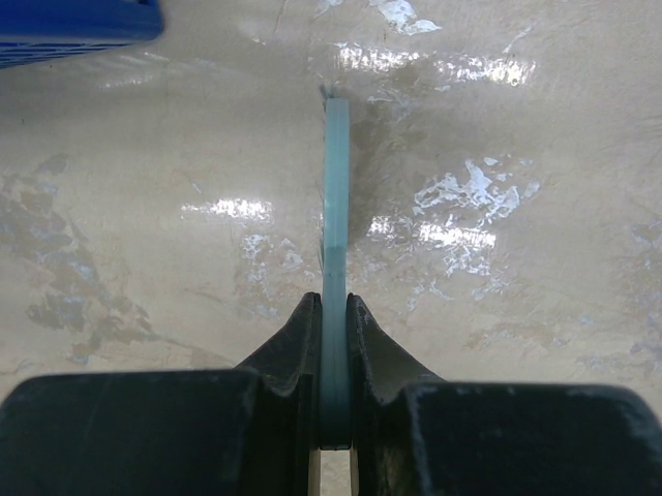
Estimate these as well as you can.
**Question:** How far off is the surface at <341, 60> from whoever took this picture?
**Answer:** The depth is 25.1 cm.

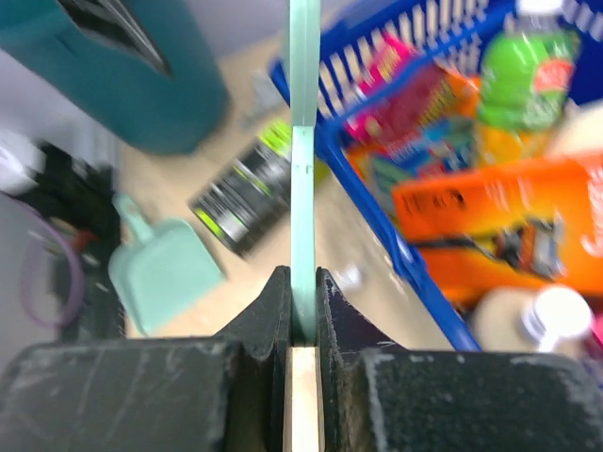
**Question:** How far off is the surface at <110, 274> from whoever took this picture?
**Answer:** The depth is 56.0 cm.

